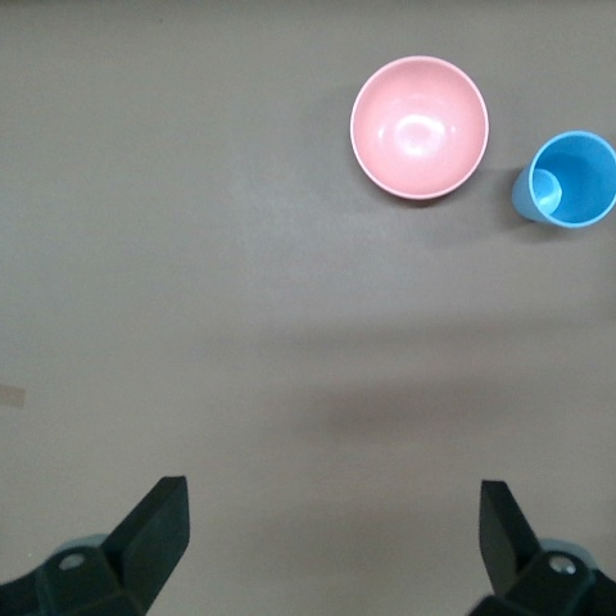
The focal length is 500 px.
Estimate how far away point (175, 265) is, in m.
0.55
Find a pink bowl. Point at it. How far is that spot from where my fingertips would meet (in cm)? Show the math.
Where the fingertips would meet: at (338, 490), depth ≈ 16.4 cm
Pink bowl: at (419, 126), depth ≈ 51.9 cm
Ahead = object depth − fingertip depth = 51.9 − 16.4 = 35.5 cm
Right of the fingertips ≈ 6.1 cm
Down from the fingertips ≈ -25.2 cm
Total distance = √(ahead² + right² + down²) = √(35.5² + 6.1² + (-25.2)²) = 44.0 cm
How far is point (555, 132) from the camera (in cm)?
53.4
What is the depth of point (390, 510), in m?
0.58
